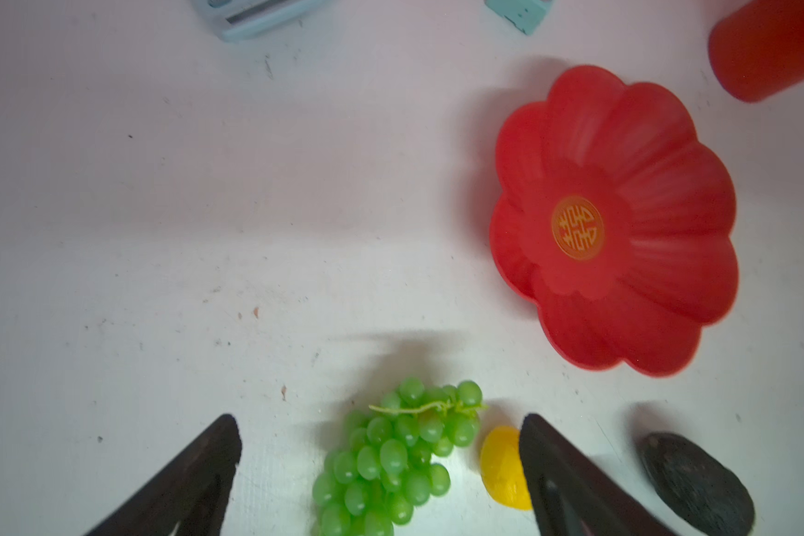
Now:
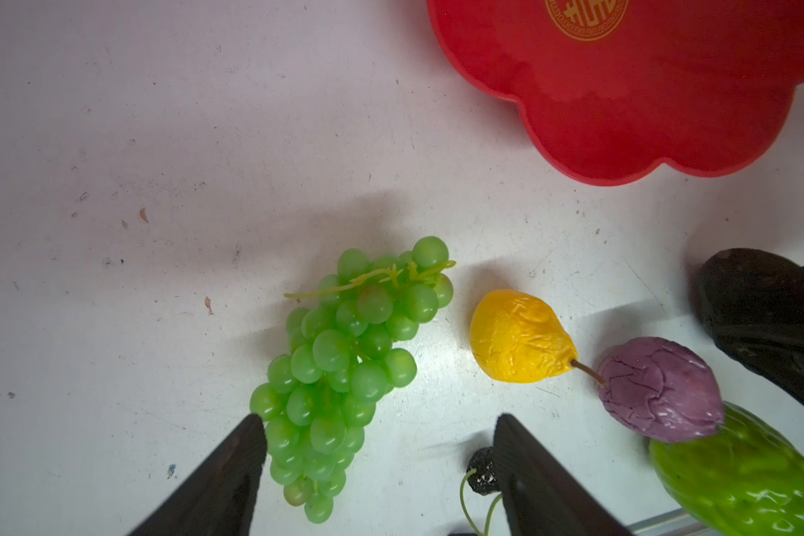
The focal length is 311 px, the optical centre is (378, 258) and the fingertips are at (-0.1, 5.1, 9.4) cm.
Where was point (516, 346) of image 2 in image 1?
[520, 477]
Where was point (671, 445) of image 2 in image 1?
out of view
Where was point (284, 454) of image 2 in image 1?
out of view
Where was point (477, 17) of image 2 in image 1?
[507, 229]
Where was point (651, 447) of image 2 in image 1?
out of view
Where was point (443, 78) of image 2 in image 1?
[482, 262]
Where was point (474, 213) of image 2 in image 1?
[491, 360]
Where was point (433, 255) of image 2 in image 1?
[472, 395]
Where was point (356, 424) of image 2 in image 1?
[397, 522]
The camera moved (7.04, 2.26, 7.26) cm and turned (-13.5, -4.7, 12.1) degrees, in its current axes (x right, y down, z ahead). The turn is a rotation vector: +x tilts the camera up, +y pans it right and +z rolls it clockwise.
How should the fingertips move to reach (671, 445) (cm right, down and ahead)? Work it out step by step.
Same point in image 1: out of view, so can't triangulate
Depth by eye ~ 21.0 cm
Right of the camera ~ 19.9 cm
Down from the camera ~ 11.9 cm
Offset = (right, down, depth) - fingertips = (19.9, 11.9, 21.0) - (-0.1, 5.1, 9.4) = (20.0, 6.8, 11.6) cm
Between the fingers? no
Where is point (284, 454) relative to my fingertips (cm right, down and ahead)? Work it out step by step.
Same point in image 1: out of view, so can't triangulate
Depth by eye ~ 16.1 cm
Right of the camera ~ -4.9 cm
Down from the camera ~ 9.5 cm
Offset = (right, down, depth) - fingertips = (-4.9, 9.5, 16.1) - (-0.1, 5.1, 9.4) = (-4.8, 4.4, 6.7) cm
Between the fingers? no
